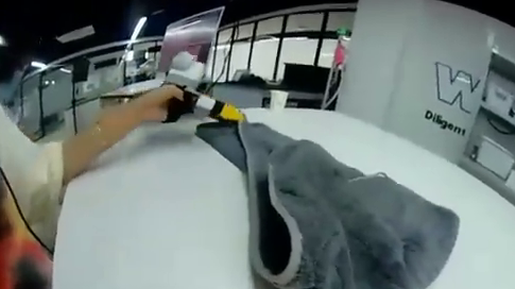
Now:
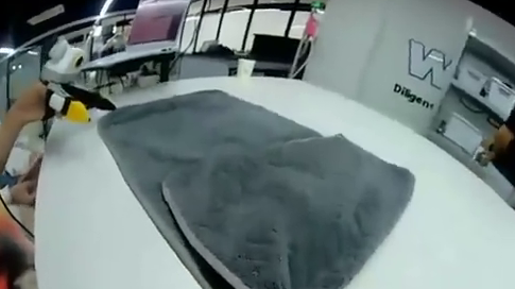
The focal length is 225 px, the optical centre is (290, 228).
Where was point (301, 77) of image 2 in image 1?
[333, 107]
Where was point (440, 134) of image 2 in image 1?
[473, 160]
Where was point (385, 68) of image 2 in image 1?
[414, 94]
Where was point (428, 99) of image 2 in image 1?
[459, 124]
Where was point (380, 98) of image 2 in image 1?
[411, 125]
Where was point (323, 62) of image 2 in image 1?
[353, 90]
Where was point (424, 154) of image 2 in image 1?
[463, 188]
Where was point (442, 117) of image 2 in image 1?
[473, 142]
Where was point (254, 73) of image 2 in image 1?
[287, 104]
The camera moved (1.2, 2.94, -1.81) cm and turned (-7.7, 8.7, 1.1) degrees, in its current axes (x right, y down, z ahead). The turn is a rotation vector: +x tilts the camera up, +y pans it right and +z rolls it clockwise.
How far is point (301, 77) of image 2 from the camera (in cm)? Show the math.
In image 1: (333, 107)
Lens distortion: too large to triangulate
Depth by eye: about 244.1 cm
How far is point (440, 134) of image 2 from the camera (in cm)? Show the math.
In image 1: (473, 160)
Lens distortion: too large to triangulate
Depth by eye: about 167.5 cm
